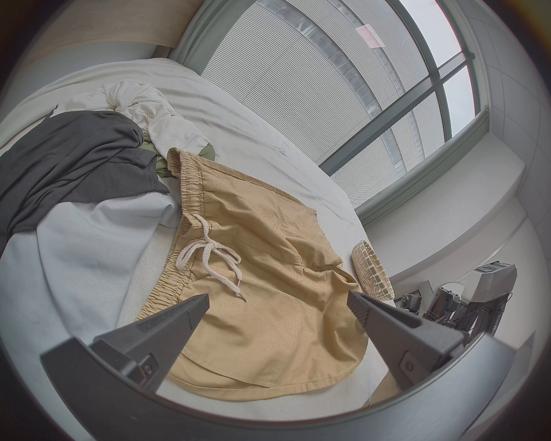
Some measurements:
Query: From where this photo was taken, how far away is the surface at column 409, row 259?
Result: 132.3 cm.
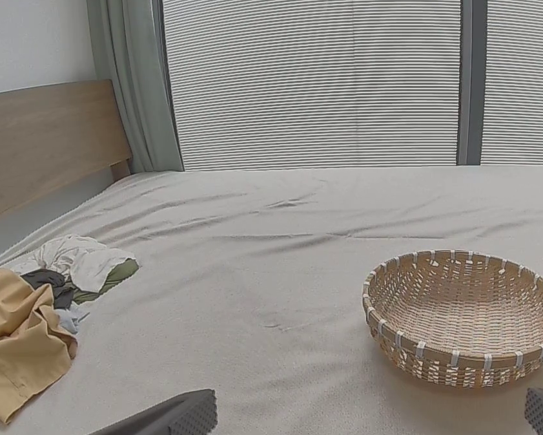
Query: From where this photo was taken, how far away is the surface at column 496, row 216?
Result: 72.7 cm.
